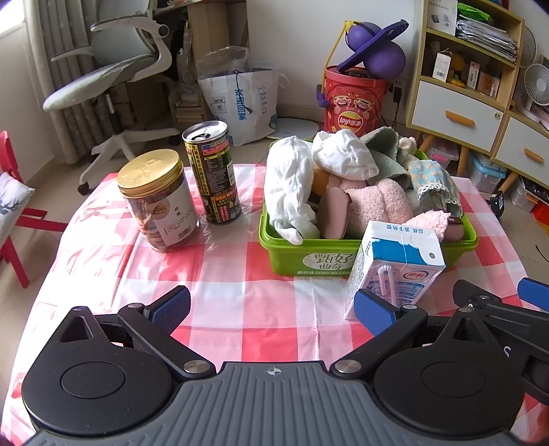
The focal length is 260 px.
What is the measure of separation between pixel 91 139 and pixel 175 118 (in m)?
0.550

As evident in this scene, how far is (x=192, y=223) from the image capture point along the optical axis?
315 millimetres

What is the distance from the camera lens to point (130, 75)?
726 millimetres

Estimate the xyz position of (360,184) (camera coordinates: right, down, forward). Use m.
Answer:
(0.088, -0.048, 0.246)

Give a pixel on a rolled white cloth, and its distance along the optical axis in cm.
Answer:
(343, 156), 23.0 cm

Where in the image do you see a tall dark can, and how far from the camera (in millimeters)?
(213, 173), 285 millimeters

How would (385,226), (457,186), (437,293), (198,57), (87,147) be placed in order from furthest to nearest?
1. (87,147)
2. (198,57)
3. (457,186)
4. (437,293)
5. (385,226)

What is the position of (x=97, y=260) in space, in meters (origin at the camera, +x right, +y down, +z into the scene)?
(-0.254, 0.041, 0.307)

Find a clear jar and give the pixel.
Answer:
(156,201)

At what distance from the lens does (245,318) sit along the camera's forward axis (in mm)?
251

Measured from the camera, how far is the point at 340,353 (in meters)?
0.219

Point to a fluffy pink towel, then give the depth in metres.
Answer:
(376, 204), 0.220 metres

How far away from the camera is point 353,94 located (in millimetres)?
843

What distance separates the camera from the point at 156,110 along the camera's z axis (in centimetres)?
145.1

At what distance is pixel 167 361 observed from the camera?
0.061 m

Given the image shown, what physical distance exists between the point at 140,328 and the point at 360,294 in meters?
0.106

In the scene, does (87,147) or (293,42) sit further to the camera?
(87,147)

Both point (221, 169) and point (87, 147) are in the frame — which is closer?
point (221, 169)

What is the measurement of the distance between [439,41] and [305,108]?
74.7 centimetres

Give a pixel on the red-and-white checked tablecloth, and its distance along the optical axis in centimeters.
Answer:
(220, 274), 28.8 centimeters

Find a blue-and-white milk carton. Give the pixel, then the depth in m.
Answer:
(398, 268), 0.172 m

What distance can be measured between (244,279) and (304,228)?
0.310ft

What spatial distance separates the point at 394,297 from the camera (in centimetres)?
19.8
